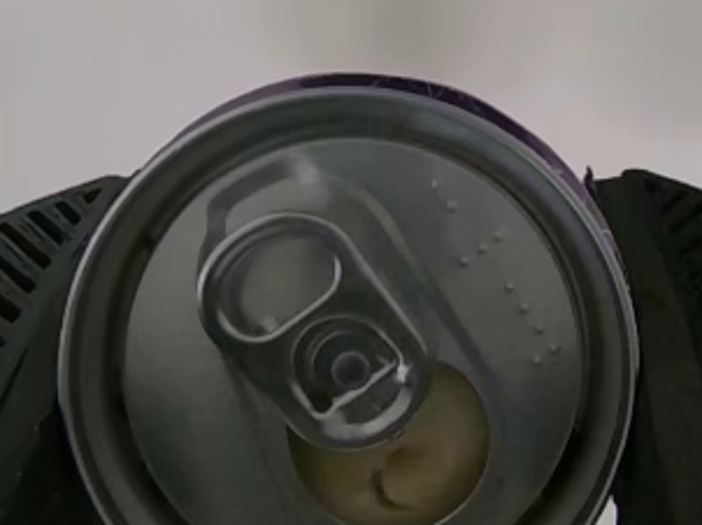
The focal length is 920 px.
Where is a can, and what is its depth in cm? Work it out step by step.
Position in the image: (349, 372)
Edges: (66, 328), (630, 403)
Size in the image = sqrt((630 - 66)^2 + (403 - 328)^2) = 569 px
Physical size: about 5.4 cm
Distance = focal length * physical size / size in the image = 920 * 5.4 / 569 = 8.7 cm
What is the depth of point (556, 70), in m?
0.327
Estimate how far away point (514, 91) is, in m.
0.328
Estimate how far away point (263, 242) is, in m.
0.085
